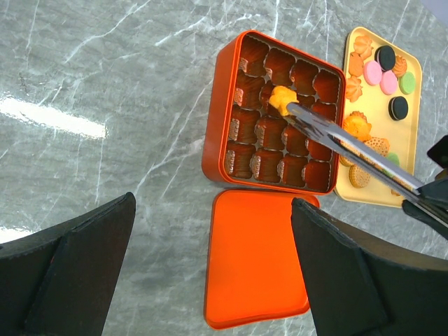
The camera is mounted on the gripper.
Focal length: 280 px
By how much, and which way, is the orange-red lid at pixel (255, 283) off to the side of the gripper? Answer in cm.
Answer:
Right 5.3 centimetres.
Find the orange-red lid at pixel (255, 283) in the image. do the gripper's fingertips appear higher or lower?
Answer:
Higher.
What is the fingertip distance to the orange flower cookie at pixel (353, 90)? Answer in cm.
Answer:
42.5 centimetres.
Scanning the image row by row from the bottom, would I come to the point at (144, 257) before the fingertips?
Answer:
Yes.
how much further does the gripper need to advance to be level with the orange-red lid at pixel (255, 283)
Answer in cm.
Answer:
4.3 centimetres.
